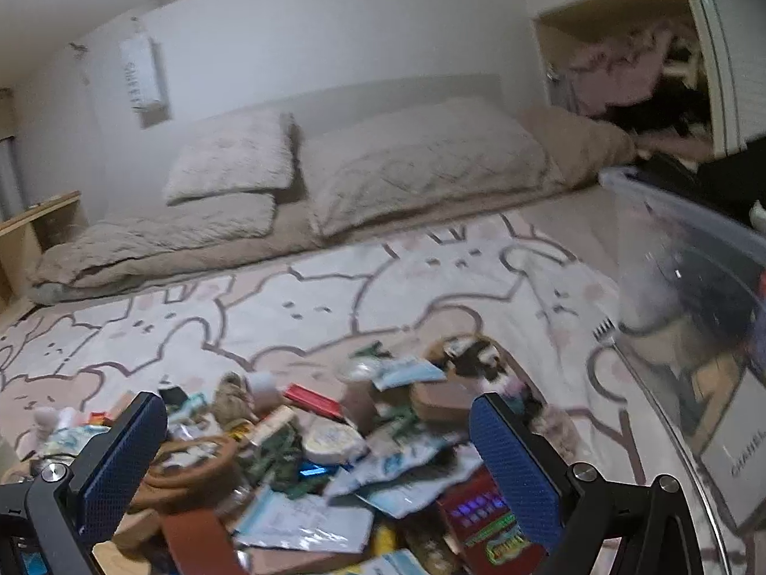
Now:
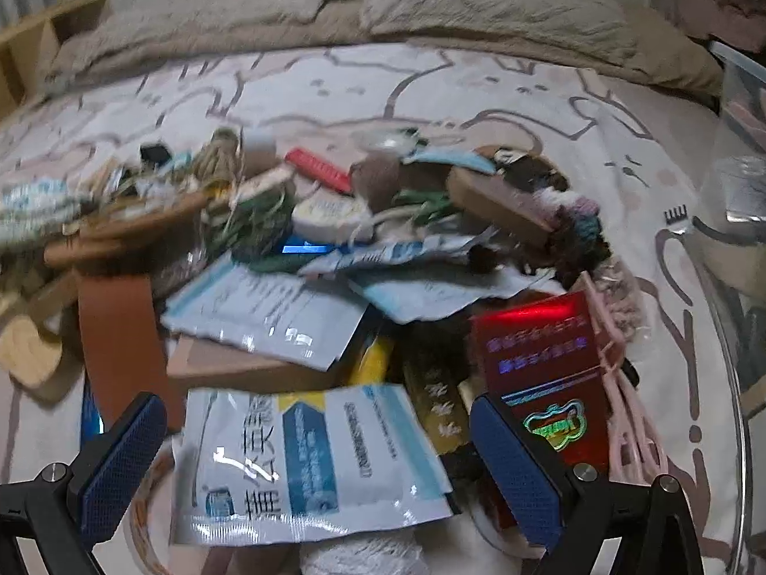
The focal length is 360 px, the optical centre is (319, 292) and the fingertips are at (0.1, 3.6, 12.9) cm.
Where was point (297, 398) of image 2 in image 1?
[345, 571]
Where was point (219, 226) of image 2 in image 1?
[249, 459]
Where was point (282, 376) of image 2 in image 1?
[333, 561]
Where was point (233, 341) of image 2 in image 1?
[294, 547]
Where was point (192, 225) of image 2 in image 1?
[232, 465]
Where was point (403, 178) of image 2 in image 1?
[377, 399]
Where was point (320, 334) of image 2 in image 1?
[349, 532]
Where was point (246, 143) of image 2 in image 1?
[253, 389]
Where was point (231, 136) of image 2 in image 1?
[236, 382]
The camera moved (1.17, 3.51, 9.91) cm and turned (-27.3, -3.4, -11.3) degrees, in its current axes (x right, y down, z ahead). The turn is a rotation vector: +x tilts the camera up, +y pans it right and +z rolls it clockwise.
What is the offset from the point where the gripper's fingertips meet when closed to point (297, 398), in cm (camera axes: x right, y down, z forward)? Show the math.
Match in image 1: (345, 571)
Lens distortion: too large to triangulate
Depth by eye ~ 13.2 cm
Right of the camera = (x - centre x) * depth / focal length = (297 - 319) * 13.2 / 360 = -0.8 cm
Down from the camera = (y - centre y) * depth / focal length = (398 - 292) * 13.2 / 360 = 3.9 cm
From the fingertips = (right, down, depth) - fingertips = (-0.8, 3.9, 13.2) - (0.1, 3.6, 12.9) = (-0.9, 0.3, 0.3) cm
If I closed now, would that point be between the fingertips? yes
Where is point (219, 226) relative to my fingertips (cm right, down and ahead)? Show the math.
Match in image 1: (249, 459)
Lens distortion: too large to triangulate
Depth by eye ~ 25.4 cm
Right of the camera ~ -7.4 cm
Down from the camera ~ -4.9 cm
From the fingertips = (right, down, depth) - fingertips = (-7.4, -4.9, 25.4) - (0.1, 3.6, 12.9) = (-7.5, -8.5, 12.5) cm
If I closed now, would that point be between the fingertips? no
